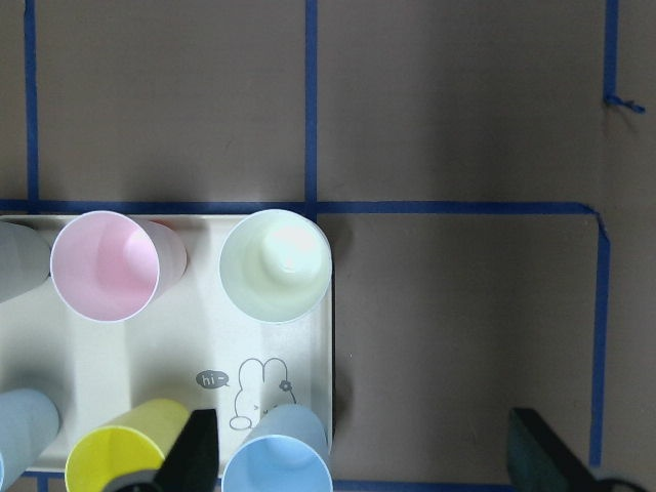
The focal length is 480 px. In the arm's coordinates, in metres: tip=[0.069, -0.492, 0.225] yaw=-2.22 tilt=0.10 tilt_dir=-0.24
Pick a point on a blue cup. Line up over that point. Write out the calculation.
Blue cup: at (277, 461)
Where the gripper would land: (359, 309)
Offset right in the image ≈ -0.072 m
Offset up in the image ≈ -0.130 m
Image right, in the arm's axes = (cos(yaw), sin(yaw)) = (cos(-2.22), sin(-2.22)) = (-0.605, -0.797)
Image up, in the arm's axes = (-sin(yaw), cos(yaw)) = (0.797, -0.605)
Move = offset right · image right + offset up · image up = -0.072 · (-0.605, -0.797) + (-0.130) · (0.797, -0.605) = (-0.060, 0.136) m
Goal = tip + move = (0.069, -0.492) + (-0.060, 0.136) = (0.009, -0.356) m
Length of the move = √((-0.060)² + 0.136²) = 0.149 m
Lined up to begin with (within 0.02 m)? 0.149 ≥ 0.02, so no
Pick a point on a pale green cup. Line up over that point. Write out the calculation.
Pale green cup: at (275, 264)
Where the gripper would land: (359, 309)
Offset right in the image ≈ -0.070 m
Offset up in the image ≈ 0.039 m
Image right, in the arm's axes = (cos(yaw), sin(yaw)) = (cos(-2.22), sin(-2.22)) = (-0.605, -0.797)
Image up, in the arm's axes = (-sin(yaw), cos(yaw)) = (0.797, -0.605)
Move = offset right · image right + offset up · image up = -0.070 · (-0.605, -0.797) + 0.039 · (0.797, -0.605) = (0.073, 0.032) m
Goal = tip + move = (0.069, -0.492) + (0.073, 0.032) = (0.142, -0.460) m
Length of the move = √(0.073² + 0.032²) = 0.080 m
Lined up to begin with (within 0.02 m)? 0.080 ≥ 0.02, so no
